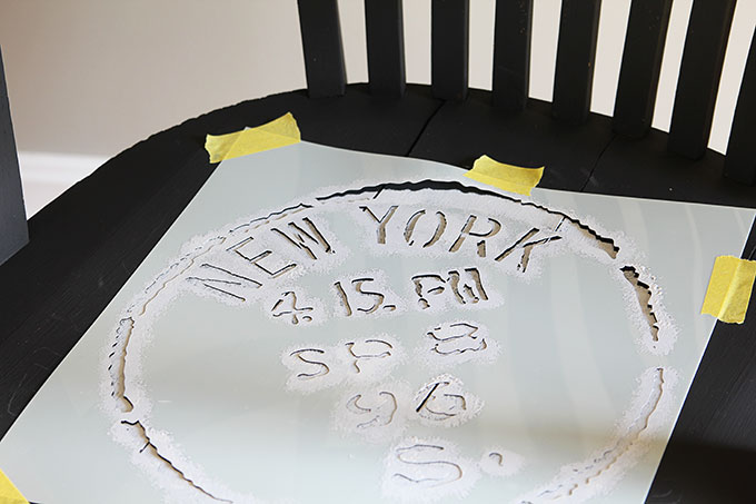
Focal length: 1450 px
| est. length of the masking tape @ (254, 139) | 53 mm. |
